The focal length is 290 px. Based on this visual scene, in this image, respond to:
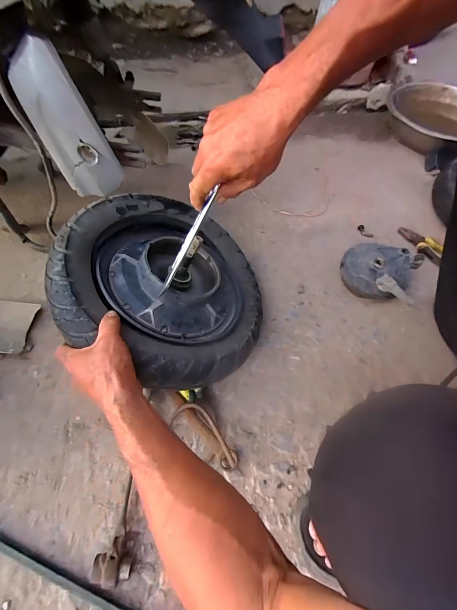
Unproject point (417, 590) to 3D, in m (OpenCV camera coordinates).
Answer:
(0.093, 0.139, 0.152)

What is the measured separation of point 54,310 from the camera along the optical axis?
0.403 meters

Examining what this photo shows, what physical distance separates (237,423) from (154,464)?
0.277 meters

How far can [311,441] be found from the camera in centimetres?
53.1

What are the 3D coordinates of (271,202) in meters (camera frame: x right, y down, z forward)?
(0.119, -0.281, 0.783)

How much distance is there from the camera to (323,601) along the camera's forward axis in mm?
186

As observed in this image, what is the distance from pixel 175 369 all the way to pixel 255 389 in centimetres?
21.2

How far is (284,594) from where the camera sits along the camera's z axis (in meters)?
0.216

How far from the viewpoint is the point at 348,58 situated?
0.244 meters

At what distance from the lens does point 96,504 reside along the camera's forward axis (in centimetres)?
48.8

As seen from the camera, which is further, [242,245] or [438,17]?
[242,245]

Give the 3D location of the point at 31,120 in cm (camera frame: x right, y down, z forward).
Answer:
(-31.5, -29.6, 45.5)

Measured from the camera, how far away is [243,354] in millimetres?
505

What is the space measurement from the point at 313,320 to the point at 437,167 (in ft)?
2.306

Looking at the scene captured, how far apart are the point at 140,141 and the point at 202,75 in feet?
2.199

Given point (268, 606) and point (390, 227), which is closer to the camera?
point (268, 606)

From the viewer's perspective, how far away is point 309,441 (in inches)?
20.91

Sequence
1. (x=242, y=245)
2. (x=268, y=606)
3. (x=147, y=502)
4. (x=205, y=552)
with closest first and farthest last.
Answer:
1. (x=268, y=606)
2. (x=205, y=552)
3. (x=147, y=502)
4. (x=242, y=245)

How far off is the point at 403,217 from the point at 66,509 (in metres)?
1.006

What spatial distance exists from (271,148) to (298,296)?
42.5 cm

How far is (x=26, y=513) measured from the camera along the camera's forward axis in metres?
0.479

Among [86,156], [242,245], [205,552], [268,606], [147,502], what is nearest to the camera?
[268,606]

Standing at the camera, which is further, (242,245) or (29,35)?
(242,245)
